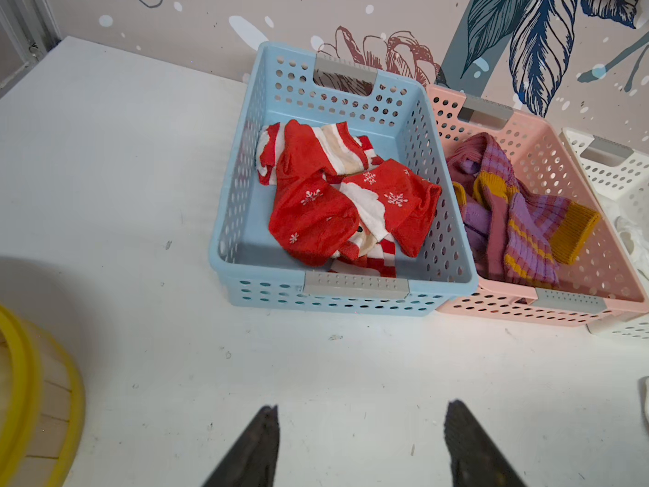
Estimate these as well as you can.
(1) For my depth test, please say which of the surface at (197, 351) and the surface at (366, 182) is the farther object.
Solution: the surface at (366, 182)
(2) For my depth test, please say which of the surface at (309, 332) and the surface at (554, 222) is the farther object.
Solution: the surface at (554, 222)
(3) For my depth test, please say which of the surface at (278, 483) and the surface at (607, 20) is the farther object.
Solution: the surface at (607, 20)
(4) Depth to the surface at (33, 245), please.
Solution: 11.3 inches
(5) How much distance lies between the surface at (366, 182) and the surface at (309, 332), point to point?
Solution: 6.3 inches
